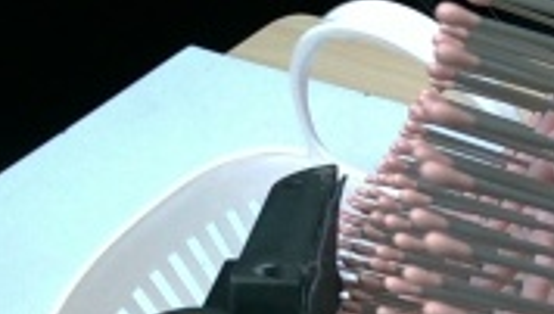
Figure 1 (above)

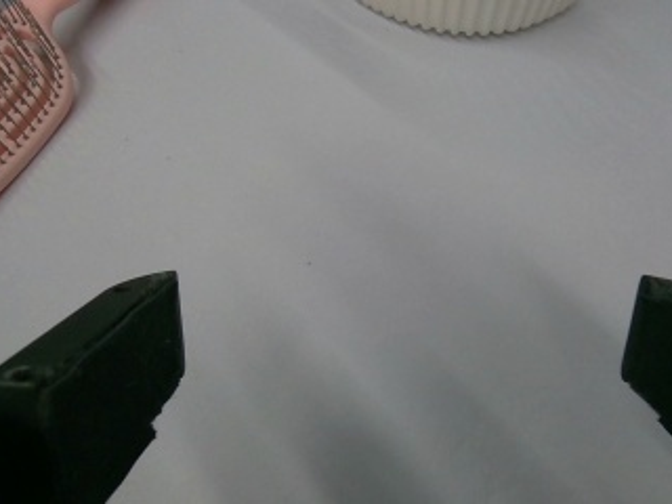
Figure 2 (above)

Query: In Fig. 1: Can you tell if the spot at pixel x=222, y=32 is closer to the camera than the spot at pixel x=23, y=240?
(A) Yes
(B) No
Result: B
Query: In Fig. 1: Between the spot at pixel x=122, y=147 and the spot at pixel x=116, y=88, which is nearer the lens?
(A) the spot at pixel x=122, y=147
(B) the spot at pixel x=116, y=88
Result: A
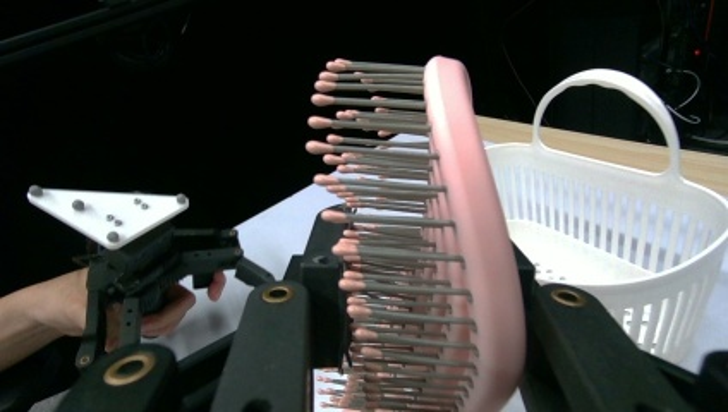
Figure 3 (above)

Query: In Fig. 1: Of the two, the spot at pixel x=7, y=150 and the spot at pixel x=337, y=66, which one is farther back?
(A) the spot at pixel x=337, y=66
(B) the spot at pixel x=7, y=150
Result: B
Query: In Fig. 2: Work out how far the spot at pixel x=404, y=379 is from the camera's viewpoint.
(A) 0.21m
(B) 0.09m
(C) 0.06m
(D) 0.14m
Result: D
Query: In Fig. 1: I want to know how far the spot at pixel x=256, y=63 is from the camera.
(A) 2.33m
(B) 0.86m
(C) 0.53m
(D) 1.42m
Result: C
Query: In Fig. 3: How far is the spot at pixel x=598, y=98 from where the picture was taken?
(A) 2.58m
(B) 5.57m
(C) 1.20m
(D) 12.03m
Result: C
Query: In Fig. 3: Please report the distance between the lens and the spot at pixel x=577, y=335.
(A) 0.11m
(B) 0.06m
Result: B
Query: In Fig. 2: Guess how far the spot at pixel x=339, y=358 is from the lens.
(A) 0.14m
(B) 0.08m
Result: A
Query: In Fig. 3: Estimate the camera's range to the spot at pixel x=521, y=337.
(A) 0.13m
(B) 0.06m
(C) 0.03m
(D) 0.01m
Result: B
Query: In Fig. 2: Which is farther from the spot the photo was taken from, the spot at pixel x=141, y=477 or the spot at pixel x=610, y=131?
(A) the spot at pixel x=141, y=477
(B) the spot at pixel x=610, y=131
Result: B
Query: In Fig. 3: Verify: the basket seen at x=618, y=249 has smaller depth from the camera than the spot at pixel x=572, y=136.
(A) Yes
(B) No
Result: A
